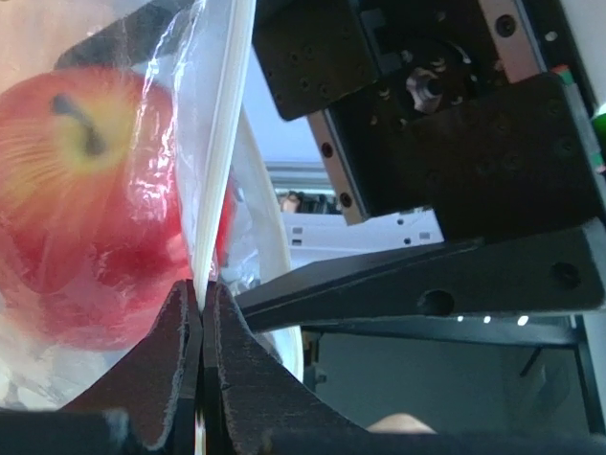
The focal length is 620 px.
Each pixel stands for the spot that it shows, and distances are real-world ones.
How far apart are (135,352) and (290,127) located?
83.8cm

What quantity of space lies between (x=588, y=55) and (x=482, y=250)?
0.057 meters

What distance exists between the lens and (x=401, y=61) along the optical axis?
0.673 feet

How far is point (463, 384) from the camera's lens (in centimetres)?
466.5

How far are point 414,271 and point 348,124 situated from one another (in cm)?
6.8

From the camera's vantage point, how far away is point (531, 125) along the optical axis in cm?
17.4

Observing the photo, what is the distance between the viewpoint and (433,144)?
196mm

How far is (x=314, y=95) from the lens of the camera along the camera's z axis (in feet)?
0.719

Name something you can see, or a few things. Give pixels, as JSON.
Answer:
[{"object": "zipper", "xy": [226, 81]}]

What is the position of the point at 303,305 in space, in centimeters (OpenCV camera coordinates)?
(-0.1, 2.2, 18.3)

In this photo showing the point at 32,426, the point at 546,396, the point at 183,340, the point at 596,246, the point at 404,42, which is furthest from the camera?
the point at 546,396

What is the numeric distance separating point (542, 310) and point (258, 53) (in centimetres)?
13.0

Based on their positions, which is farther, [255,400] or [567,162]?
[567,162]

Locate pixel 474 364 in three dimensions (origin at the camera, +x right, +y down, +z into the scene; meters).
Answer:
(1.205, 0.986, 4.739)

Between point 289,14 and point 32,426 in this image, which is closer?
point 32,426

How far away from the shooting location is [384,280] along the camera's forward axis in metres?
0.182

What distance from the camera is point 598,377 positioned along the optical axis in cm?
419.5

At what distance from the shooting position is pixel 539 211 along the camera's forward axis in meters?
0.180
